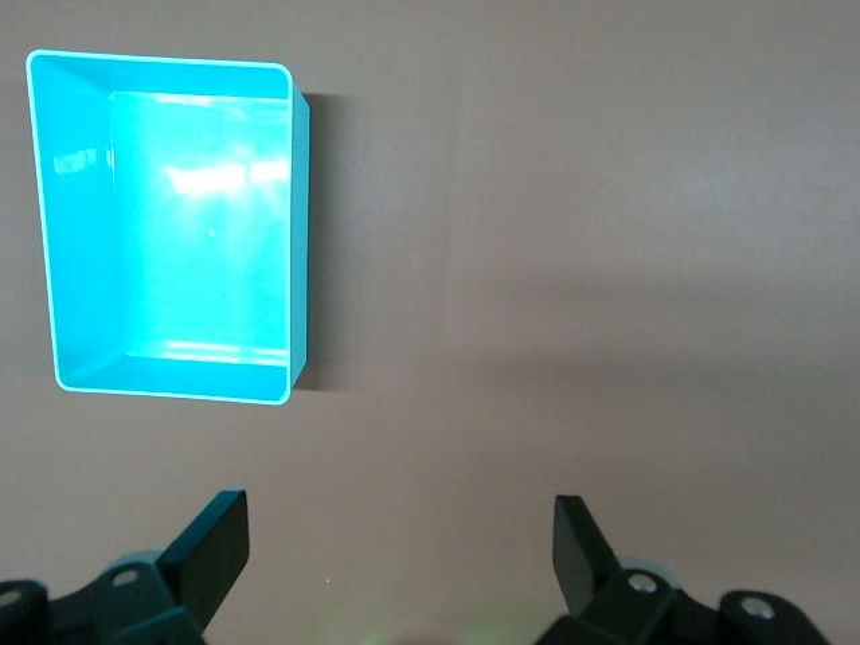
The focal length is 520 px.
Judging by the image, how wide do you think the turquoise bin is?
25.1 cm
